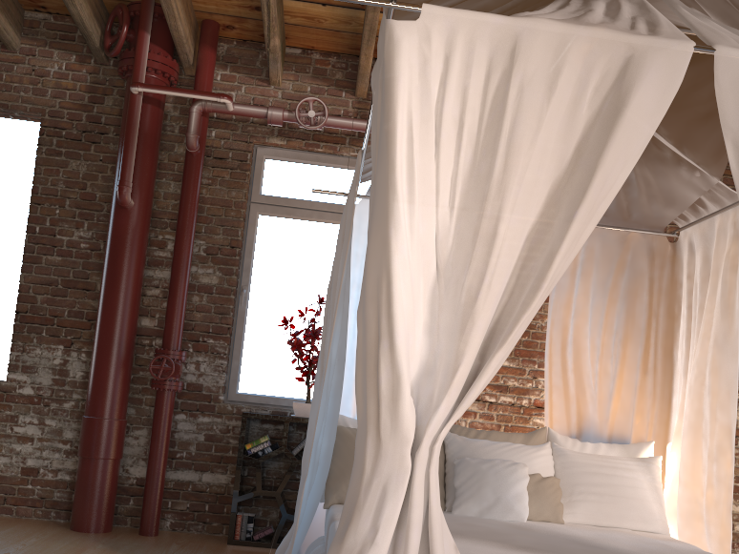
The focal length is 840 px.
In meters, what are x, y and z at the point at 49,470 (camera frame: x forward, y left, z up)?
(5.52, 2.10, -1.28)

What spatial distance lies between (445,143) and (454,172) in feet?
0.27

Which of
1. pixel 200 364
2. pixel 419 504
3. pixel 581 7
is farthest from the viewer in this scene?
pixel 200 364

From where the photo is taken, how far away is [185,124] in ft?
19.4

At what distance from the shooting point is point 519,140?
2.33 meters

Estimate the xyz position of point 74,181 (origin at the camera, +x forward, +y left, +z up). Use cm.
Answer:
(580, 198, 63)

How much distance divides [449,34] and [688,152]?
77.8 inches

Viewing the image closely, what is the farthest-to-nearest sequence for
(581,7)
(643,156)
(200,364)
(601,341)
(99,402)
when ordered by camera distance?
1. (200,364)
2. (99,402)
3. (601,341)
4. (643,156)
5. (581,7)

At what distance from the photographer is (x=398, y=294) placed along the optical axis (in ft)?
7.31

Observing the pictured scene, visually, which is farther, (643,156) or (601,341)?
(601,341)

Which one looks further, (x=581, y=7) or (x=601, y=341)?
(x=601, y=341)

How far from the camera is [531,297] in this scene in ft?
7.47

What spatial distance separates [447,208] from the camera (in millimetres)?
2368

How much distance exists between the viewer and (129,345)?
5418 millimetres

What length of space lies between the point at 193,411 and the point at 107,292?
37.9 inches

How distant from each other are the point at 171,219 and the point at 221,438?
1.52 meters

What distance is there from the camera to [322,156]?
19.7 ft

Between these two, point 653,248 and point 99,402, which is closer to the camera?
point 653,248

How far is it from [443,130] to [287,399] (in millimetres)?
3694

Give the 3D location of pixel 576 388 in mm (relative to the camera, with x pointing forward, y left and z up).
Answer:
(4510, -1126, -606)

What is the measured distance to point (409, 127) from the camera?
91.4 inches

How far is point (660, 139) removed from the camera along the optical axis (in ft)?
12.9

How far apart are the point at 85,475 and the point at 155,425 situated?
0.52m
